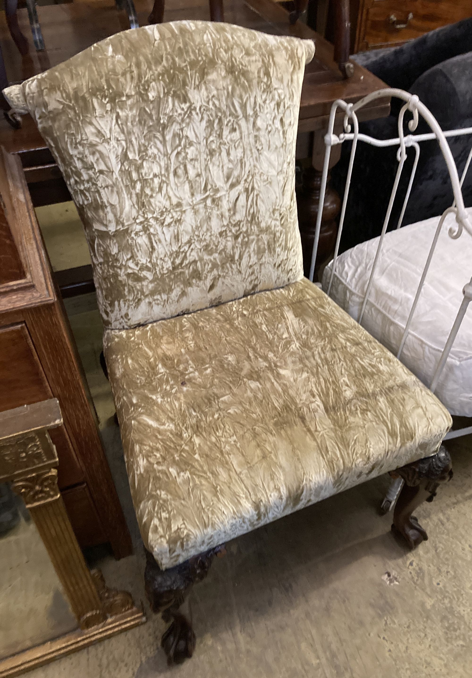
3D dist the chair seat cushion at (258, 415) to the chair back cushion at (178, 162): 47.7 centimeters
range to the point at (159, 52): 105.7 centimeters
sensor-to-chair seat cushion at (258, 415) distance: 110.9 centimeters
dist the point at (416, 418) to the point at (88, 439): 58.4 centimeters
